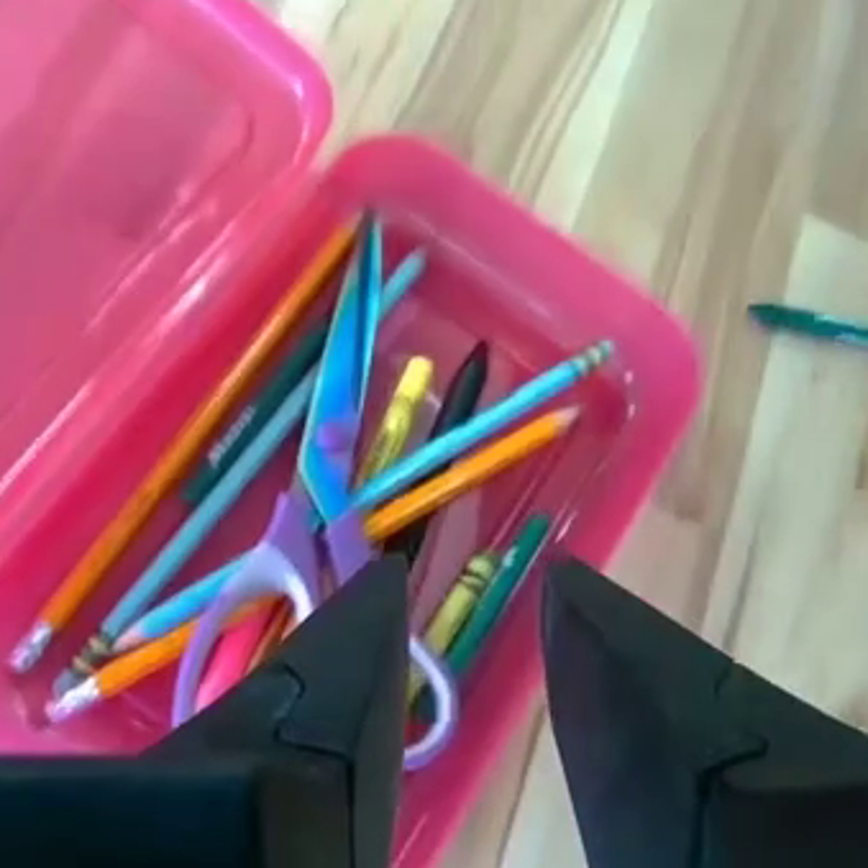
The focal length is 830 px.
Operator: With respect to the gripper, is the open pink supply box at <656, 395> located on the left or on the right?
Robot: Right
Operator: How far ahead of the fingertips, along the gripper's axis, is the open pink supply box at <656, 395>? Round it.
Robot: 17 centimeters
